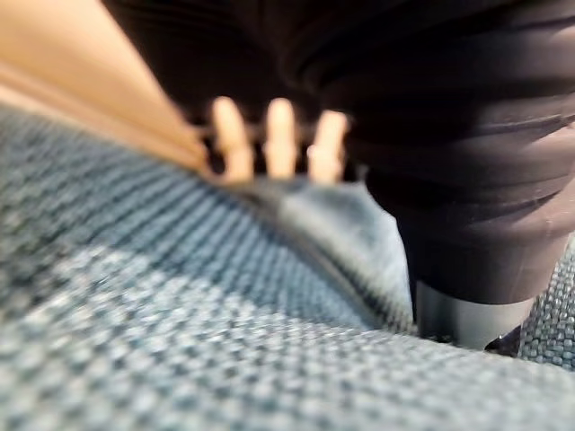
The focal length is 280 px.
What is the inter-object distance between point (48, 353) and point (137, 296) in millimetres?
17

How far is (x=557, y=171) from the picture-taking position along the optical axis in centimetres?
6.5

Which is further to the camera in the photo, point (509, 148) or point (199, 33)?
point (199, 33)

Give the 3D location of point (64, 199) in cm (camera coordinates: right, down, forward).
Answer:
(-6.5, -0.9, 8.0)

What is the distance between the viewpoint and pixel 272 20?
6.6 centimetres

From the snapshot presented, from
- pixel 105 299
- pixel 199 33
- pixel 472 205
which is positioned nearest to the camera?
pixel 105 299

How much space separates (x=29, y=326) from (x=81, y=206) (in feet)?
0.164

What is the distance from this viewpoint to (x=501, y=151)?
0.063 m

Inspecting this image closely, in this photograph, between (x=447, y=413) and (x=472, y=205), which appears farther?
(x=472, y=205)

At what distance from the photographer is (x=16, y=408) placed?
3.5cm

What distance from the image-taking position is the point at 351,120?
0.077 meters

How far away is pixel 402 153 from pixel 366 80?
0.019m

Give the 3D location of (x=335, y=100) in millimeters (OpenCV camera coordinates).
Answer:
(11, -33, 71)

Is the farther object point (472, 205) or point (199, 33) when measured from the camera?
point (199, 33)

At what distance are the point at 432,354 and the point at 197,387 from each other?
0.197 feet

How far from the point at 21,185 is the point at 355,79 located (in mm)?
90

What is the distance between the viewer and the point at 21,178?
0.076 metres

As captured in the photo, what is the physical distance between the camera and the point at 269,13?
65 millimetres

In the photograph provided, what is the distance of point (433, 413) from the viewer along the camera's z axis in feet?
0.167

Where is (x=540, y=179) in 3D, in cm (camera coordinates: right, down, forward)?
(5.8, -1.2, 6.6)

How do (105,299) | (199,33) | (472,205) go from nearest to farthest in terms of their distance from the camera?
(105,299)
(472,205)
(199,33)

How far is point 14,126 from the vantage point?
91 mm

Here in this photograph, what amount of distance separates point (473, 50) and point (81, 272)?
0.084 metres
